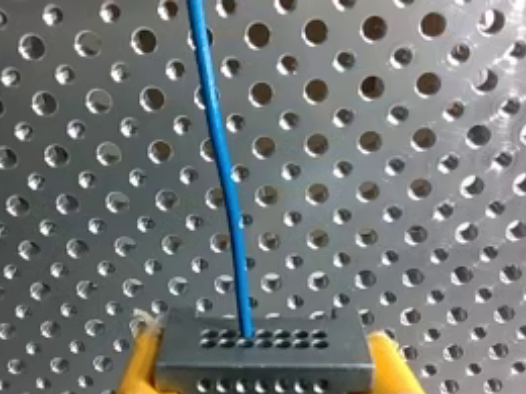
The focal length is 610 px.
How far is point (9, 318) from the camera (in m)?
0.272
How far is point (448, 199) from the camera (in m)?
0.241
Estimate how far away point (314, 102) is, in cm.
22.5
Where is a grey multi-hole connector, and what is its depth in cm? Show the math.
Position in the image: (292, 370)
Opposite edges: (158, 360), (373, 365)
Apparent span = sqrt((373 - 158)^2 + (365 - 360)^2) = 215 px
Real span ≈ 4.4 cm
Distance from the camera = focal length * real span / apparent span = 610 * 4.4 / 215 = 12.5 cm
